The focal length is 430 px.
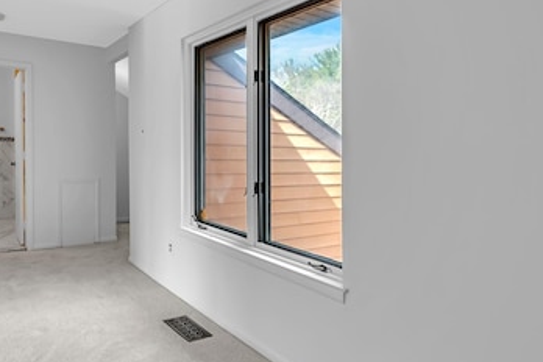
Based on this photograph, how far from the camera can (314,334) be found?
225cm

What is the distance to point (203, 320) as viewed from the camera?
298cm

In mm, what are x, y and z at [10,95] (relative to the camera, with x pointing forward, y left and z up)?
(6772, 4567, 1488)

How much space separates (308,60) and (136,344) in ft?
6.27

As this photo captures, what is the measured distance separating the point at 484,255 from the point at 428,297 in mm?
275

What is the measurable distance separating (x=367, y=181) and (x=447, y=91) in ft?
1.61

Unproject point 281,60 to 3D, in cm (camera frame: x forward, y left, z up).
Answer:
(260, -4, 72)

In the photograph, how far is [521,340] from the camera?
1.58m

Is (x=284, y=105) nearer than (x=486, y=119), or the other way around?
(x=486, y=119)

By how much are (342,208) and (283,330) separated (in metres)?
0.77

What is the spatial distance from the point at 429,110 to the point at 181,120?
1927 mm

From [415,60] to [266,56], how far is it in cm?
107

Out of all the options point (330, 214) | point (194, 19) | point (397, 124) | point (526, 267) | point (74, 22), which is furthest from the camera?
point (74, 22)

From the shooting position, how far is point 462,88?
1681 millimetres

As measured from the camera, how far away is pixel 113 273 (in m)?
3.84

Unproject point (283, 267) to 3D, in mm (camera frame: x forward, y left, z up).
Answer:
(2399, -38, -454)

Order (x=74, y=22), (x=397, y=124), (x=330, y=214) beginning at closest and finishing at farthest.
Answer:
(x=397, y=124)
(x=330, y=214)
(x=74, y=22)

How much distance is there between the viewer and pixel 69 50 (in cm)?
466

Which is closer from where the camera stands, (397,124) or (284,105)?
(397,124)

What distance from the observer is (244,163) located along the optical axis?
2.83 meters

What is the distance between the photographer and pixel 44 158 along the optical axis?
15.0 ft

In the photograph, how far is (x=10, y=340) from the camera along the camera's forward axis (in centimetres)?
240

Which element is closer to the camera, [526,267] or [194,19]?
[526,267]
